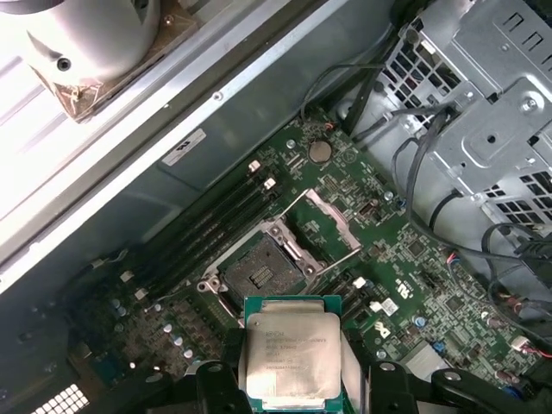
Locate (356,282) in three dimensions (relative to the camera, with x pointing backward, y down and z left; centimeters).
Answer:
(-28.9, 6.0, -7.0)

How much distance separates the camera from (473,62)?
235 mm

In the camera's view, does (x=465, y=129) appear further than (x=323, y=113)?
No

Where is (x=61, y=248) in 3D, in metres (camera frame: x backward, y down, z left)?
(-0.208, 0.023, 0.130)

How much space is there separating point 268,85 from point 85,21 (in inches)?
7.07

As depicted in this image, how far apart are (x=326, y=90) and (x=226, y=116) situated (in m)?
0.142

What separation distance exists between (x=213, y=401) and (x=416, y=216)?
261 millimetres

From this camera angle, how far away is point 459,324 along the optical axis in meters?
0.301

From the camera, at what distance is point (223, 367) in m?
0.108

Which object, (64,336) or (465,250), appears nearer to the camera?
(64,336)

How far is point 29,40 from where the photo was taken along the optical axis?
29.0 centimetres

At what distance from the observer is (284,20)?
168 millimetres

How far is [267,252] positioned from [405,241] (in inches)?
4.91

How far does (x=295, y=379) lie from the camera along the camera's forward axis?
150mm

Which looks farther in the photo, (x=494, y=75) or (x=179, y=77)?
(x=179, y=77)

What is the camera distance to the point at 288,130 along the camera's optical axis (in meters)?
0.318

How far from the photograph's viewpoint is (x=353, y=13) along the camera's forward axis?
21.9cm

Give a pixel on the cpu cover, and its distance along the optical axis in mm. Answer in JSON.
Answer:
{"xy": [337, 221], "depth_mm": 301}
